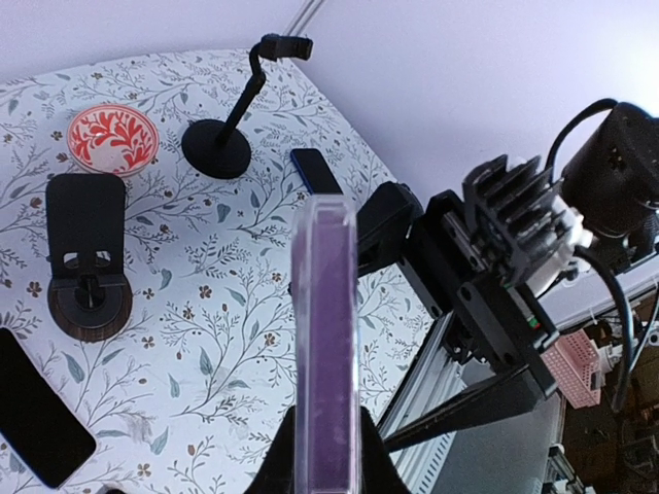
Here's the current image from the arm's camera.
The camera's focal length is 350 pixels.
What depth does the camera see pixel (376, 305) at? It's 551mm away.
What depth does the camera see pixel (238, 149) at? It's 519mm away.
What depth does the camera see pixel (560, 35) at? It's 498mm away.
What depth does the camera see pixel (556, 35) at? It's 503mm away.
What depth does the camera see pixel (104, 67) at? It's 447mm away.
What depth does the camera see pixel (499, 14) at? It's 548mm away.
